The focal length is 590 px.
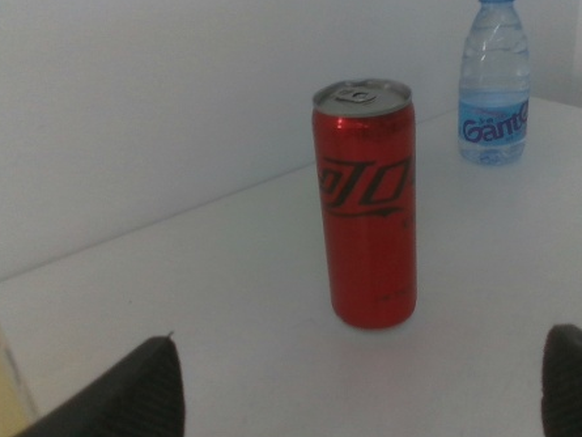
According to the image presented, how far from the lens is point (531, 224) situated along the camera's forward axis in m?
0.461

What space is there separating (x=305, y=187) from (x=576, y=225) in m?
0.253

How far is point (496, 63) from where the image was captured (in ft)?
1.669

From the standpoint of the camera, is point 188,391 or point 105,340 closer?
point 188,391

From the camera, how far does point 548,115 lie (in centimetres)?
65.1

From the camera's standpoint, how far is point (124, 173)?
1.725ft

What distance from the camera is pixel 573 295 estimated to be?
0.379 meters

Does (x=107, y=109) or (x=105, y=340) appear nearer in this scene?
(x=105, y=340)

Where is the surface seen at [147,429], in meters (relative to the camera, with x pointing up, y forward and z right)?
(-0.035, 0.102, -0.024)

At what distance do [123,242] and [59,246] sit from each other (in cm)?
5.1

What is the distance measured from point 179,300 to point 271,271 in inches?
2.81

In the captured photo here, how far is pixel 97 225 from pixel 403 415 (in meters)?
0.329

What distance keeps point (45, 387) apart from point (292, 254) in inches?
7.79

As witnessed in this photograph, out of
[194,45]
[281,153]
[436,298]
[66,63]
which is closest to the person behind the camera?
[436,298]

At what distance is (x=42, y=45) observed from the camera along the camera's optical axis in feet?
1.484

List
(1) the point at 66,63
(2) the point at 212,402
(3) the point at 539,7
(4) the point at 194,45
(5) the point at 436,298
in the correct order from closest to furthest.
1. (2) the point at 212,402
2. (5) the point at 436,298
3. (1) the point at 66,63
4. (4) the point at 194,45
5. (3) the point at 539,7

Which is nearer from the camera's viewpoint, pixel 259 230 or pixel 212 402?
pixel 212 402

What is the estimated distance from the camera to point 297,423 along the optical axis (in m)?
0.326

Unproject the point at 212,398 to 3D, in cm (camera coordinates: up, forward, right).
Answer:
(-10.6, 35.4, -4.6)

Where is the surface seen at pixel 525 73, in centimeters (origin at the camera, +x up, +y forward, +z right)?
(13.1, 52.2, 21.1)

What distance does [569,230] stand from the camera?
445 millimetres

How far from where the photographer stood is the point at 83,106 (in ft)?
1.592

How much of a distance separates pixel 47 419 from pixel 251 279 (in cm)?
37.0
